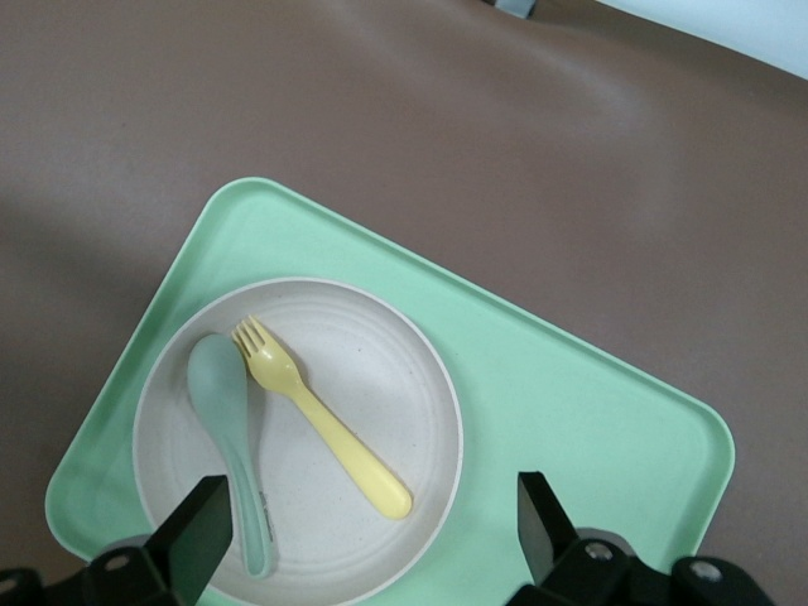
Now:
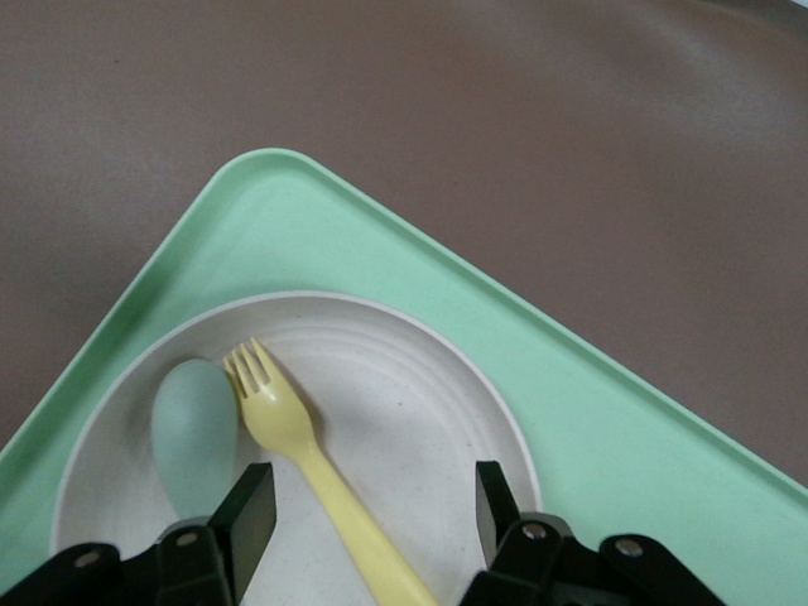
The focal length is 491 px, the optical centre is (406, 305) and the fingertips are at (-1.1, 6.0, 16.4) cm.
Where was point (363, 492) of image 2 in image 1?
[340, 413]
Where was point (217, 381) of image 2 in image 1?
[229, 347]
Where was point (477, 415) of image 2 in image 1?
[413, 351]
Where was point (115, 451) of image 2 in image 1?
[165, 403]
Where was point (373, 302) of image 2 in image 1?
[330, 280]
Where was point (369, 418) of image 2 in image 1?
[338, 362]
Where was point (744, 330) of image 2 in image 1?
[606, 271]
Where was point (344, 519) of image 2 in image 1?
[328, 433]
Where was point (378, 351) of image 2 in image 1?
[339, 314]
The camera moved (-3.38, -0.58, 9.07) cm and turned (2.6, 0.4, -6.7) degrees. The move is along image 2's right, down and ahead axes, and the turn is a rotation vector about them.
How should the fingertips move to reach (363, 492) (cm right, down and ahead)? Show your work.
Match in image 1: (340, 413)
Lens distortion: small
Without the rotation = (340, 413) rotated by (-2.6, -0.4, 6.7) degrees = (322, 428)
Disparity in y = 428 − 492 = -64 px
Pixels from centre = 428 − 305 = 123 px
Depth = (focal length × move down − pixels from centre × move ahead) / disparity = (491 × (-0.58) − 123 × 9.07) / (-64) = (-284.78 − 1115.61) / (-64) = -1400.39 / (-64) = 21.9 cm
Right of the camera = (x − centre x) × depth / focal length = (363 − 406) × 21.9 / 491 = -1.9 cm
Down from the camera = (y − centre y) × depth / focal length = (492 − 305) × 21.9 / 491 = 8.3 cm
From the fingertips = (right, down, depth) − fingertips = (-1.9, 8.3, 21.9) − (-1.1, 6.0, 16.4) = (-0.8, 2.3, 5.5) cm
Would closing now pinch that exact spot? no
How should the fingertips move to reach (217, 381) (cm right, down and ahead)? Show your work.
Match in image 1: (229, 347)
Lens distortion: small
Without the rotation = (229, 347) rotated by (-2.6, -0.4, 6.7) degrees = (219, 348)
Disparity in y = 348 − 381 = -33 px
Pixels from centre = 348 − 305 = 43 px
Depth = (focal length × move down − pixels from centre × move ahead) / disparity = (491 × (-0.58) − 43 × 9.07) / (-33) = (-284.78 − 390.01) / (-33) = -674.79 / (-33) = 20.4 cm
Right of the camera = (x − centre x) × depth / focal length = (217 − 406) × 20.4 / 491 = -7.9 cm
Down from the camera = (y − centre y) × depth / focal length = (381 − 305) × 20.4 / 491 = 3.2 cm
From the fingertips = (right, down, depth) − fingertips = (-7.9, 3.2, 20.4) − (-1.1, 6.0, 16.4) = (-6.8, -2.8, 4.0) cm
Would closing now pinch that exact spot? no
